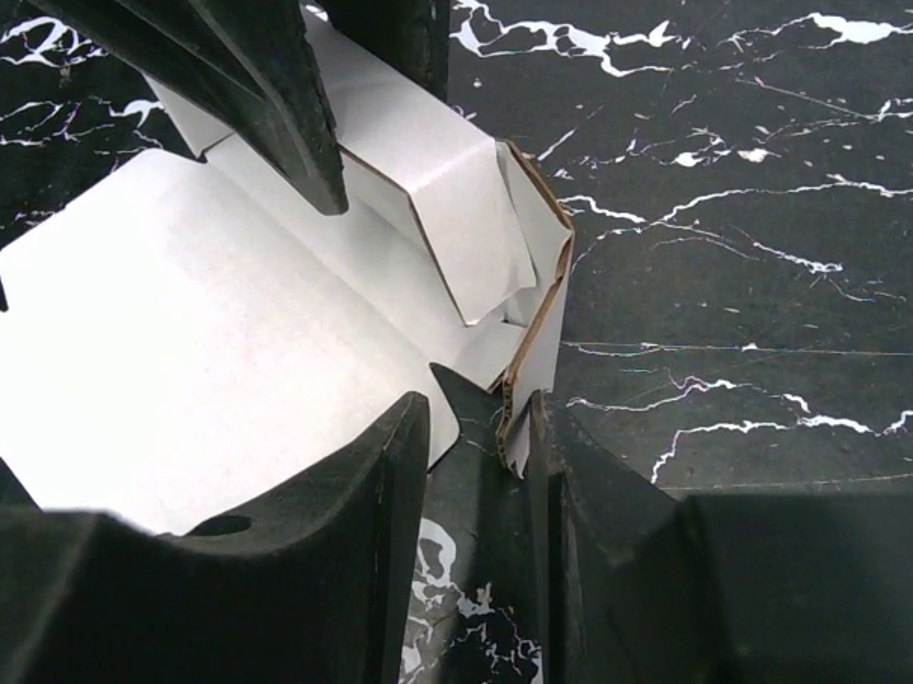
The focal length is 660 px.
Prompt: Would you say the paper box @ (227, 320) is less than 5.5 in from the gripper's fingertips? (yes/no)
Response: yes

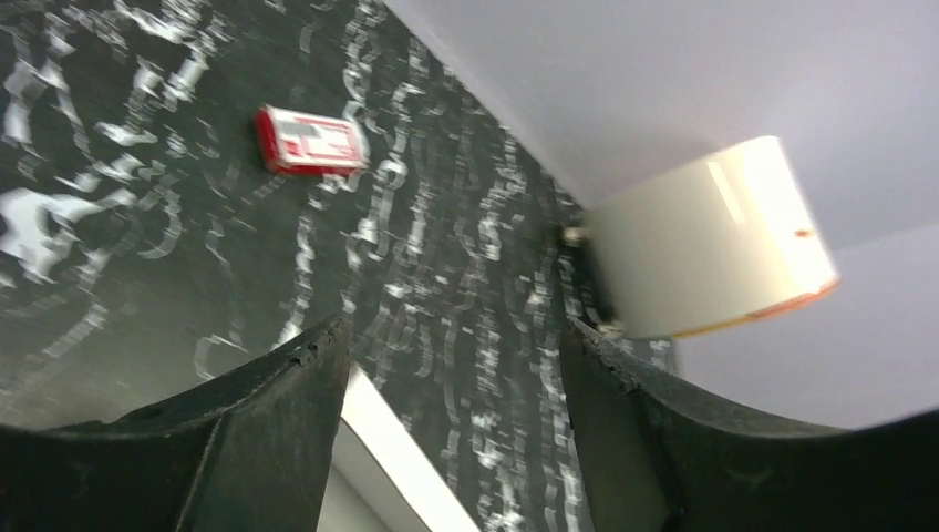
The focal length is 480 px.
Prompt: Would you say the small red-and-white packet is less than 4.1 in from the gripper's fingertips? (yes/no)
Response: no

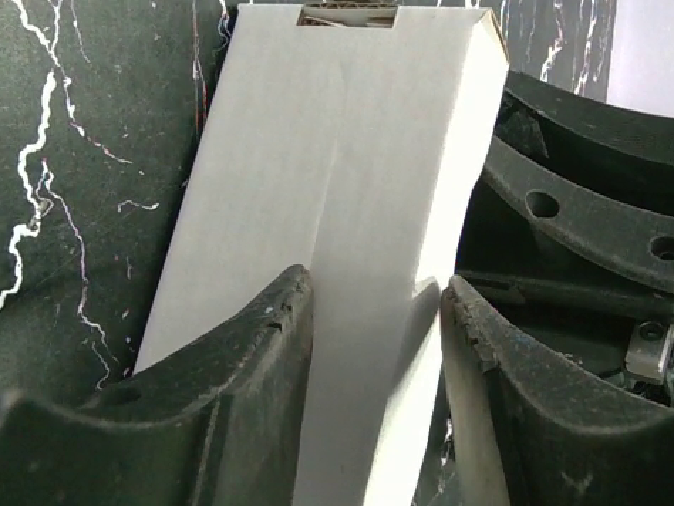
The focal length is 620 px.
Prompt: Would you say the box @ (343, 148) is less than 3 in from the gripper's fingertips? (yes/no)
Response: yes

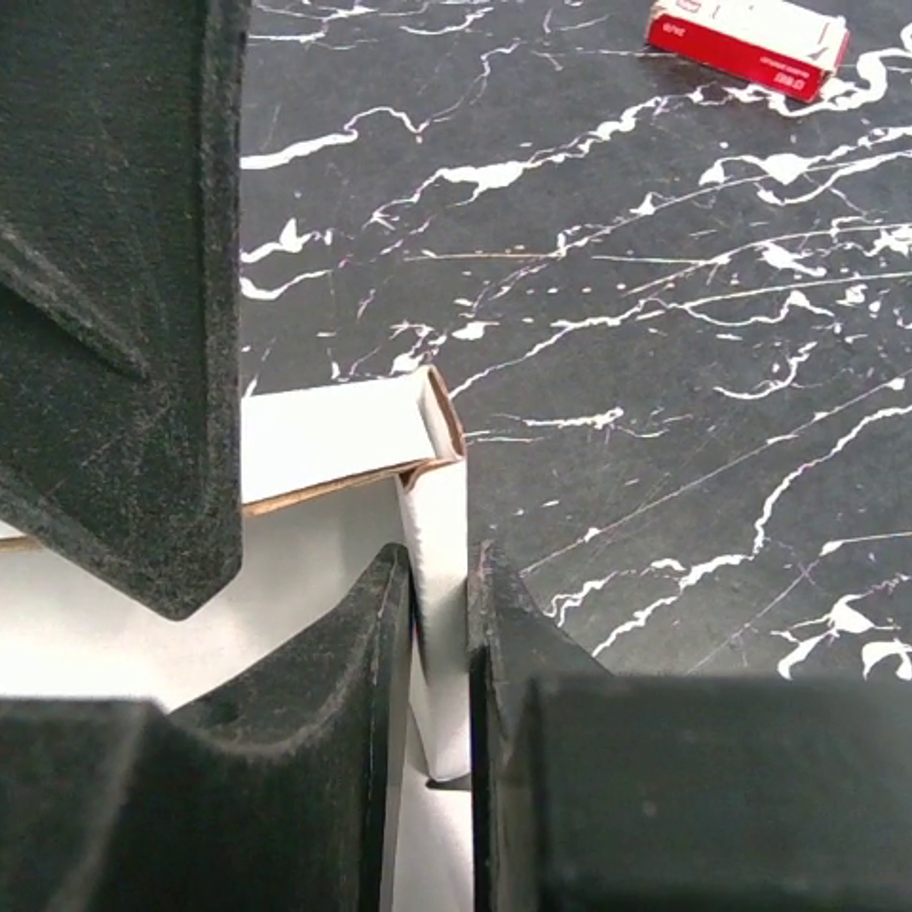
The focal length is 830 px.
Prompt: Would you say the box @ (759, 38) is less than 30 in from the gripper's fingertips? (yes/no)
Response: yes

